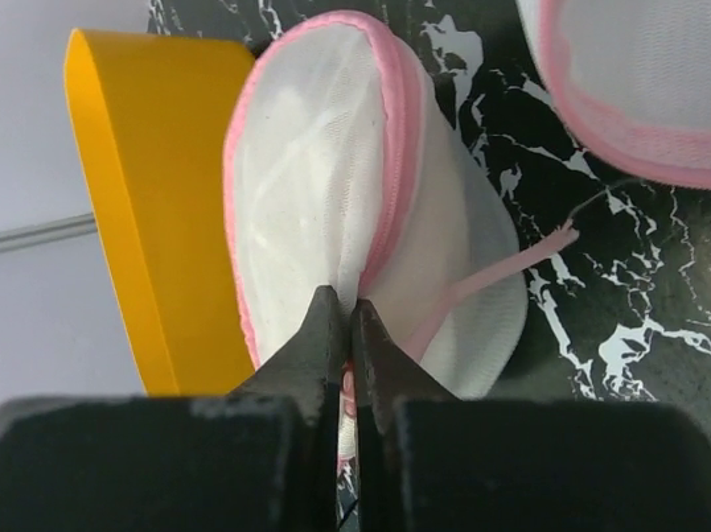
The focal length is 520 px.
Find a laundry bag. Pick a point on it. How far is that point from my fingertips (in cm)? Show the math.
Where the fingertips would meet: pixel (349, 305), depth ≈ 14.9 cm
Laundry bag: pixel (357, 193), depth ≈ 14.0 cm
Ahead = object depth − fingertip depth = 14.0 − 14.9 = -0.9 cm
Right of the fingertips ≈ 0.2 cm
Down from the fingertips ≈ -3.1 cm
Total distance = √(ahead² + right² + down²) = √((-0.9)² + 0.2² + (-3.1)²) = 3.2 cm
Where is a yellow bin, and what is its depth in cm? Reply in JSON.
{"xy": [152, 99], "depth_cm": 32.3}
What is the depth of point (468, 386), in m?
0.21
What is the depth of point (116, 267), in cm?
50.1
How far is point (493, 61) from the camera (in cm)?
21.1
